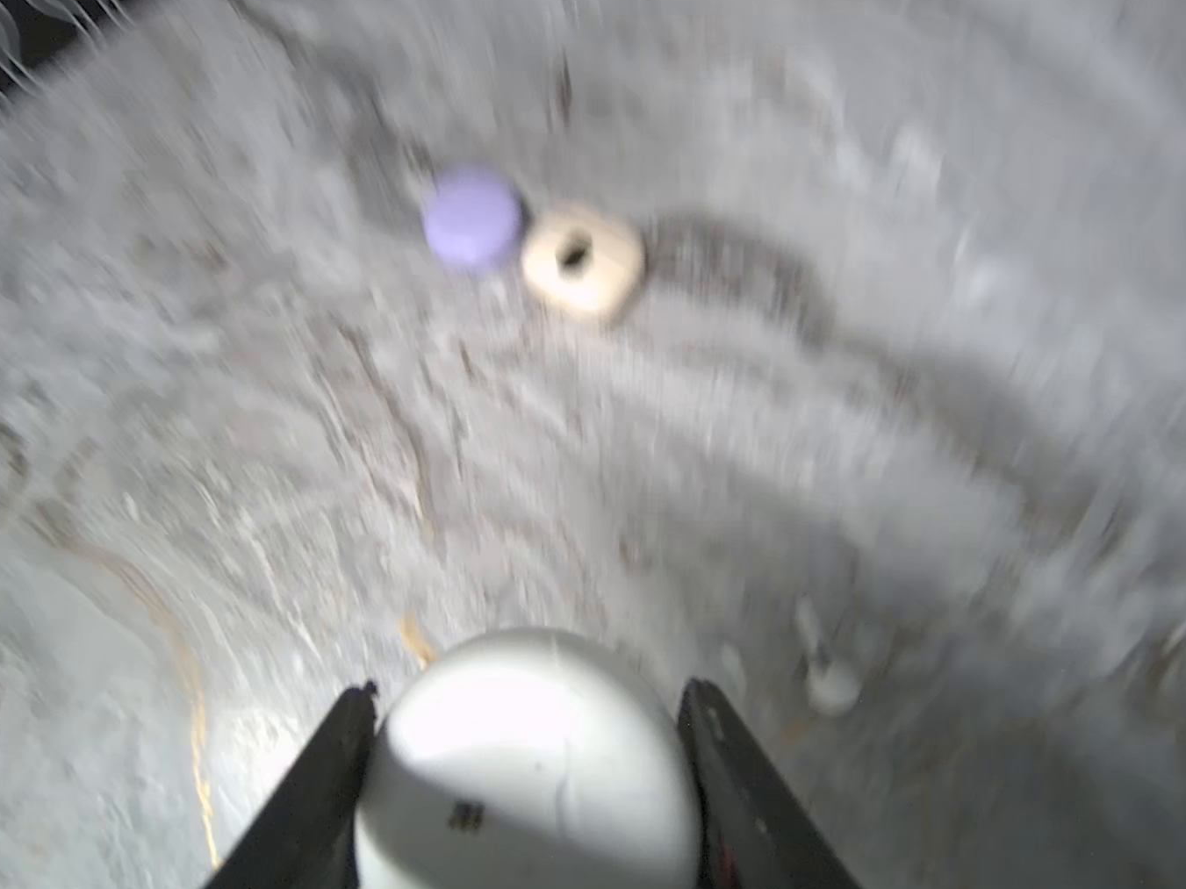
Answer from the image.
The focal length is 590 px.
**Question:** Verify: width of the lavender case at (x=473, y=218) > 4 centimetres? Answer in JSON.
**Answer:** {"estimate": true}

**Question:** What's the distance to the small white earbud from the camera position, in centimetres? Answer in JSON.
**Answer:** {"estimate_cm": 21.0}

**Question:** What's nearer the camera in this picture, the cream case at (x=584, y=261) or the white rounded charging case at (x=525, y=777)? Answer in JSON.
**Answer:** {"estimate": "white rounded charging case"}

